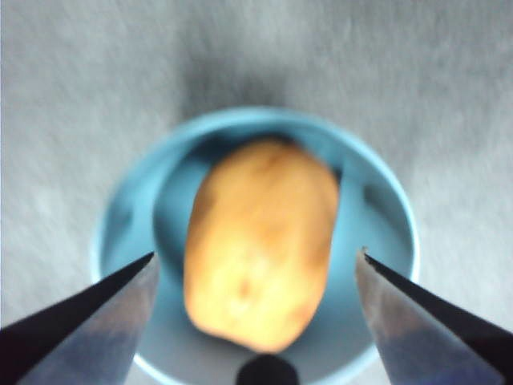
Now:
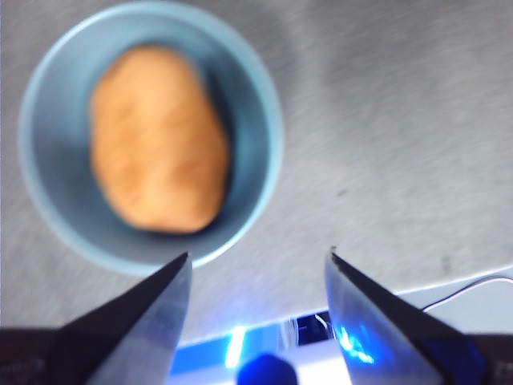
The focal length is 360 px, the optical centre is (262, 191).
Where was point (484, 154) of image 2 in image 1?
out of view
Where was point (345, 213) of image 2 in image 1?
hidden
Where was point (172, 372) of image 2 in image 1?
on the gripper
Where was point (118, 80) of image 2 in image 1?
[251, 169]
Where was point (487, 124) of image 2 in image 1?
out of view
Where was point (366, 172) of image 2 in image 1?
hidden
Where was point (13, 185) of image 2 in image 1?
[17, 186]
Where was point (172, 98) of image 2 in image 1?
[310, 219]
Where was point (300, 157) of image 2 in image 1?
hidden
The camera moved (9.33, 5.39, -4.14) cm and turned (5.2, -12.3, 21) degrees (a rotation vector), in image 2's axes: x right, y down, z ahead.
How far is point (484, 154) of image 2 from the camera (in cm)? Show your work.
Same point in image 1: out of view, so can't triangulate
Estimated depth: about 21.3 cm
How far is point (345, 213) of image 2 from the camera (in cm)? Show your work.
Same point in image 1: hidden, so can't triangulate
Estimated depth: about 22.5 cm
